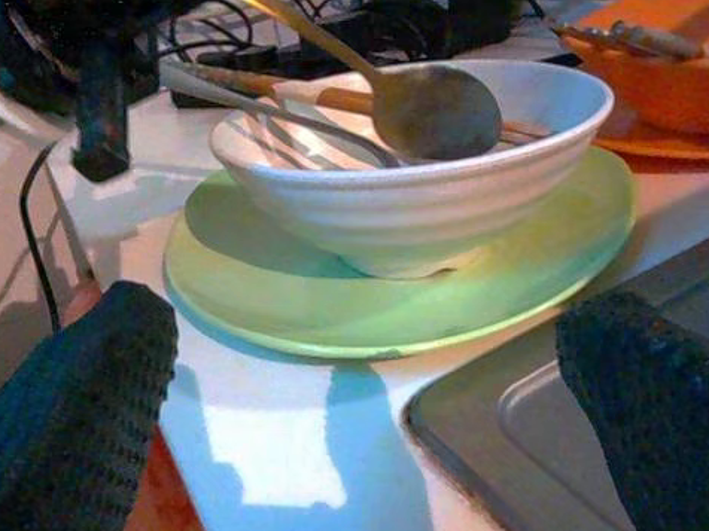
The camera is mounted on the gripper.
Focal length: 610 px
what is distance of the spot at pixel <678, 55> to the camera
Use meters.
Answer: 0.288 meters
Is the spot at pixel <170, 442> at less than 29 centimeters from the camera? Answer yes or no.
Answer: Yes
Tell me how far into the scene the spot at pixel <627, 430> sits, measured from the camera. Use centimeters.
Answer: 8.3 centimeters
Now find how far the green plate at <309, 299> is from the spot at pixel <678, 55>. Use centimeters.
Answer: 21.2 centimeters
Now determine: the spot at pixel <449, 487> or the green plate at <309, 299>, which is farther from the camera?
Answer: The green plate at <309, 299>
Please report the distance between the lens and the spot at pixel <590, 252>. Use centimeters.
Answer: 23.4 centimeters
